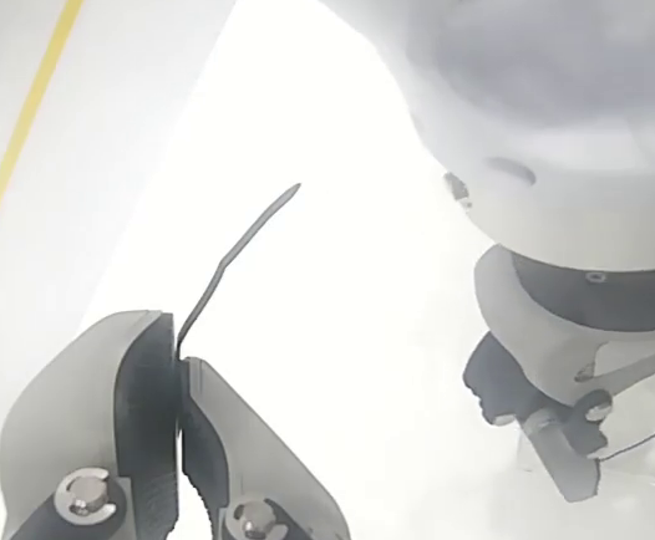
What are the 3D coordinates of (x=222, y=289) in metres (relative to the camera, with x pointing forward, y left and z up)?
(0.488, 0.084, -0.015)

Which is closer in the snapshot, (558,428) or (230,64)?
(558,428)

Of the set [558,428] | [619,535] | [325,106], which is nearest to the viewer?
[558,428]

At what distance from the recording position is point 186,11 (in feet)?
5.358

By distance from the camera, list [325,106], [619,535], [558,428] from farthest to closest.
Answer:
[325,106], [619,535], [558,428]

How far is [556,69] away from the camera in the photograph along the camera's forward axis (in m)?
0.102

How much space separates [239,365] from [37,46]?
1.990m

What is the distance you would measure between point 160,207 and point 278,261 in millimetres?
146

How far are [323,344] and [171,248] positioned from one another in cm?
17.9

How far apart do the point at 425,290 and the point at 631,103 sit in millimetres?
309

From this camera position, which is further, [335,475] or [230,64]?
[230,64]

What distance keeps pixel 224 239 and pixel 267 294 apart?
0.221 feet

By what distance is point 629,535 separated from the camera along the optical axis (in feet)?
1.051

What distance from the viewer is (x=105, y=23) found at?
1.822 m

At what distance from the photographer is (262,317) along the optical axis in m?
0.462

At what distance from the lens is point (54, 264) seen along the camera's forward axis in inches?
67.88

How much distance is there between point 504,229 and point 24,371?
1.858 metres

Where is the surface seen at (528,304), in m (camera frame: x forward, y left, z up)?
(0.183, -0.055, -0.010)

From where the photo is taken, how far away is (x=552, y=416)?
0.216 meters

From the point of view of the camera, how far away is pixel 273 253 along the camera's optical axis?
1.547 ft

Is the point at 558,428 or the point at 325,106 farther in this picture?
the point at 325,106

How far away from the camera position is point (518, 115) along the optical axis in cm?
11.0

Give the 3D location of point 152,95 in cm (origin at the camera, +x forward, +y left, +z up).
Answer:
(163.7, 46.8, 47.6)
